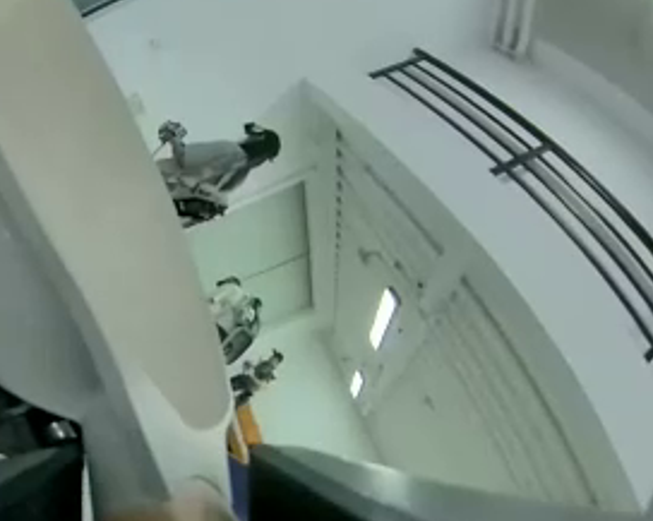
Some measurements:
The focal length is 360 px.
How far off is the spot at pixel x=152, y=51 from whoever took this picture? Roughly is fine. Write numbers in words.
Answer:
two hundred twenty-one centimetres
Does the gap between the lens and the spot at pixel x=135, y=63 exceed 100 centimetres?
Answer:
yes
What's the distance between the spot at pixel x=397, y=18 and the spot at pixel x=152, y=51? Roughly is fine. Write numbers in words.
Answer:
two hundred sixteen centimetres
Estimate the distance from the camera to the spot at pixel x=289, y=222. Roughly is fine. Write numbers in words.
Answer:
four hundred fifty-two centimetres
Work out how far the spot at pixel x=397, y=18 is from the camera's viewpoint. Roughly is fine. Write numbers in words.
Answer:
three hundred eight centimetres
